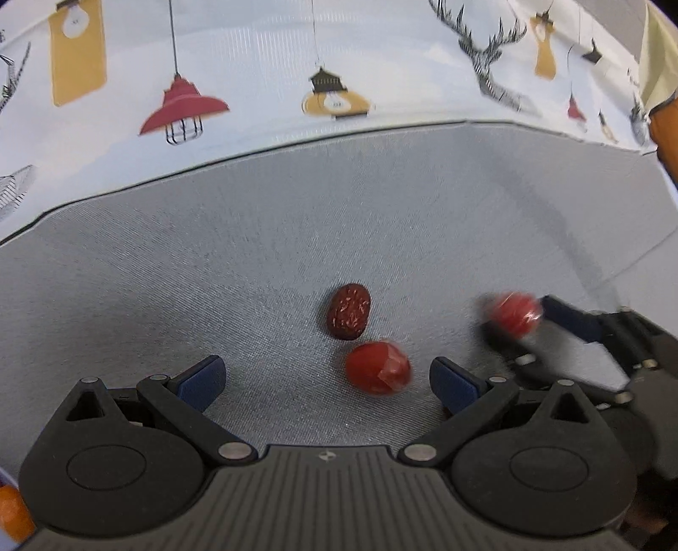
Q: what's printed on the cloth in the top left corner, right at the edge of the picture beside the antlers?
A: a yellow hanging lamp
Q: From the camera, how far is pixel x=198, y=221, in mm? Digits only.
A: 189
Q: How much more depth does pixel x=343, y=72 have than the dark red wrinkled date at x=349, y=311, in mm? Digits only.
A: 92
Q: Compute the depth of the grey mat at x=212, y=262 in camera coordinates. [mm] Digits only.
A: 178
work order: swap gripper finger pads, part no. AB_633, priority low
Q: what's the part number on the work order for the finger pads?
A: the part number is AB_633.
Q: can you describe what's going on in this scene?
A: a black gripper with blue-tipped fingers is over a grey surface with a wrinkled dark red item and a shiny red round one between its fingers. another dark gripper on the right is blurry and has a red item at its tips. a white cloth printed with lamps and antlers runs along the top.
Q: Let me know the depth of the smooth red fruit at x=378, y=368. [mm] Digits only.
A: 147
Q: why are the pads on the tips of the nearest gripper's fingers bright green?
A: they aren't green, the pads on those fingertips are dark blue.
